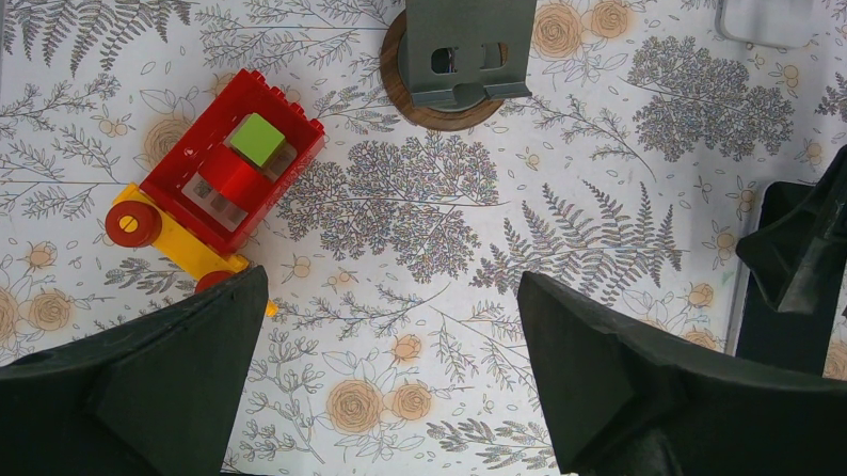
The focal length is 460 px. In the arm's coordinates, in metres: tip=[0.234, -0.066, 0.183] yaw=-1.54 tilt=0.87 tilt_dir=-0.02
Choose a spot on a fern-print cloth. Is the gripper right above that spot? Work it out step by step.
Fern-print cloth: pixel (596, 189)
Spot straight below the gripper: (379, 251)
Offset right in the image ≈ 0.156 m
Offset up in the image ≈ 0.045 m
Image right, in the arm's axes = (cos(yaw), sin(yaw)) = (cos(-1.54), sin(-1.54)) = (0.031, -1.000)
Image up, in the arm's axes = (-sin(yaw), cos(yaw)) = (1.000, 0.031)
Move = offset right × image right + offset up × image up = 0.156 × (0.031, -1.000) + 0.045 × (1.000, 0.031) = (0.050, -0.155) m
New position = tip + move = (0.234, -0.066) + (0.050, -0.155) = (0.284, -0.221) m
Distance to move = √(0.050² + (-0.155)²) = 0.163 m
Lined up (within 0.02 m)? 0.163 ≥ 0.02, so no
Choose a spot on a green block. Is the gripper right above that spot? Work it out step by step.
Green block: pixel (257, 140)
Spot straight below the gripper: (379, 251)
Offset right in the image ≈ -0.077 m
Offset up in the image ≈ 0.071 m
Image right, in the arm's axes = (cos(yaw), sin(yaw)) = (cos(-1.54), sin(-1.54)) = (0.031, -1.000)
Image up, in the arm's axes = (-sin(yaw), cos(yaw)) = (1.000, 0.031)
Move = offset right × image right + offset up × image up = -0.077 × (0.031, -1.000) + 0.071 × (1.000, 0.031) = (0.069, 0.079) m
New position = tip + move = (0.234, -0.066) + (0.069, 0.079) = (0.303, 0.013) m
Distance to move = √(0.069² + 0.079²) = 0.105 m
Lined up (within 0.02 m)? 0.105 ≥ 0.02, so no
